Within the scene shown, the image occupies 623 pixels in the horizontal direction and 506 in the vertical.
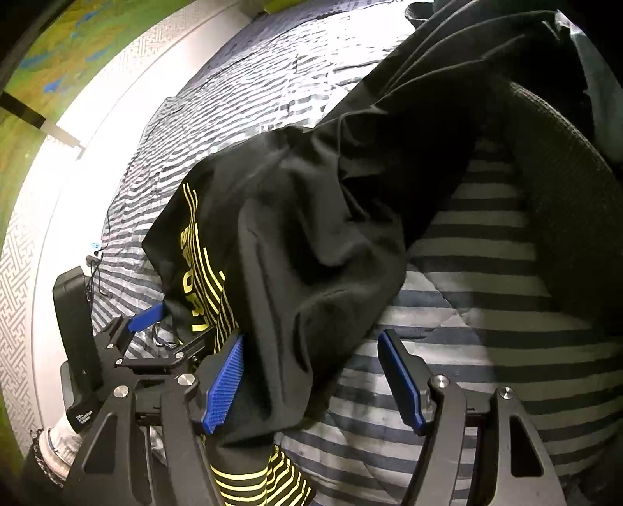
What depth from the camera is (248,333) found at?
121 mm

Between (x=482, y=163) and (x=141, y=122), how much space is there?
1017mm

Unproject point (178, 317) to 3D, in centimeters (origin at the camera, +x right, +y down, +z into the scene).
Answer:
(-14.2, 5.0, 22.5)

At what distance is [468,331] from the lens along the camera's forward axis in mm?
117

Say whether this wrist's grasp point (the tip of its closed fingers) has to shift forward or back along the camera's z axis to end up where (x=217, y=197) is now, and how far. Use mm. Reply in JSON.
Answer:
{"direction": "forward", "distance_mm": 69}

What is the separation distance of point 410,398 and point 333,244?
8.9 cm

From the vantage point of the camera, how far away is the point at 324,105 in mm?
221

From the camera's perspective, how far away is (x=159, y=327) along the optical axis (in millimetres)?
258

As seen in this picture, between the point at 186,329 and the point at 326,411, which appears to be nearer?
the point at 326,411

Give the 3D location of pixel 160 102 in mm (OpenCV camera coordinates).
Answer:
(-605, -672, 642)

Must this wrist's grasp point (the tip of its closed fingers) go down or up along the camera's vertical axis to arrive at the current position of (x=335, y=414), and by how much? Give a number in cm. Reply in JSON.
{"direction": "down", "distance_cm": 6.0}

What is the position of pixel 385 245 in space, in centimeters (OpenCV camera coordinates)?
(4.4, -1.5, 13.9)

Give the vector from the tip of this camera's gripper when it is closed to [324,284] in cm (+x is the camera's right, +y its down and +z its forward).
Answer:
(0.6, -2.8, 0.4)

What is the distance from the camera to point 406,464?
0.354ft

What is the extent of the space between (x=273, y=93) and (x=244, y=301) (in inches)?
12.56

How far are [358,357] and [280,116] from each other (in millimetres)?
273

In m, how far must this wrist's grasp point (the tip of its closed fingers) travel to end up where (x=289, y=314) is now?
0.019

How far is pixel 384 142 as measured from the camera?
0.129 metres

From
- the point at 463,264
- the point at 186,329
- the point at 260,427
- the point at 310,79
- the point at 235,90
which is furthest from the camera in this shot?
the point at 235,90

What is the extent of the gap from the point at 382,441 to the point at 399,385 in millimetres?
77

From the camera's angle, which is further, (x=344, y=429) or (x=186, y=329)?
(x=186, y=329)

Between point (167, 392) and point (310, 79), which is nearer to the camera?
point (167, 392)

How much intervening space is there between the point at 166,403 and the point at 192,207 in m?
0.221

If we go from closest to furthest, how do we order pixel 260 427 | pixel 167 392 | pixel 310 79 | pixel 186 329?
pixel 167 392
pixel 260 427
pixel 186 329
pixel 310 79

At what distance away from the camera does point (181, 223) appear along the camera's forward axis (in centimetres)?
25.1

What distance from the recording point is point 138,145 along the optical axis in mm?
618

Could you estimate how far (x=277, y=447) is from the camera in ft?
0.463
